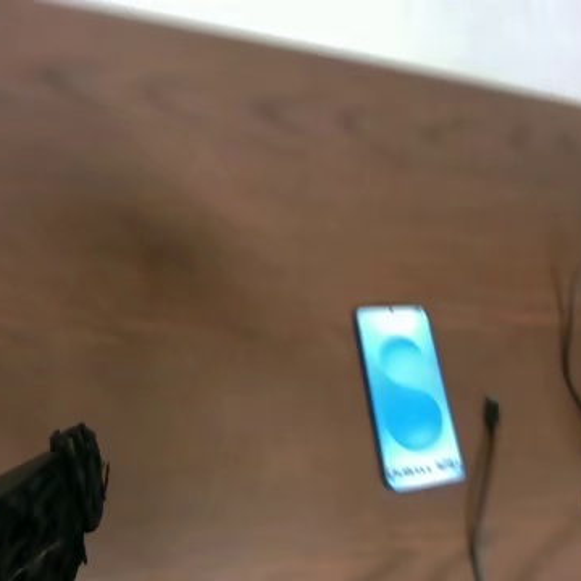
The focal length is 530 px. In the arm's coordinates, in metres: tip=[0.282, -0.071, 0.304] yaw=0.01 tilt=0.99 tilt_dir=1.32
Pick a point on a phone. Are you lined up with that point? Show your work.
Phone: at (420, 457)
Spot straight below the gripper: (168, 540)
Offset right in the image ≈ 0.193 m
Offset up in the image ≈ 0.069 m
Image right, in the arm's axes = (cos(yaw), sin(yaw)) = (cos(0.01), sin(0.01)) = (1.000, 0.010)
Image up, in the arm's axes = (-sin(yaw), cos(yaw)) = (-0.010, 1.000)
Move = offset right * image right + offset up * image up = 0.193 * (1.000, 0.010) + 0.069 * (-0.010, 1.000) = (0.192, 0.071) m
New position = tip + move = (0.282, -0.071) + (0.192, 0.071) = (0.474, 0.000) m
Length of the move = sqrt(0.192^2 + 0.071^2) = 0.205 m
Lined up (within 0.02 m)? 0.205 >= 0.02, so no
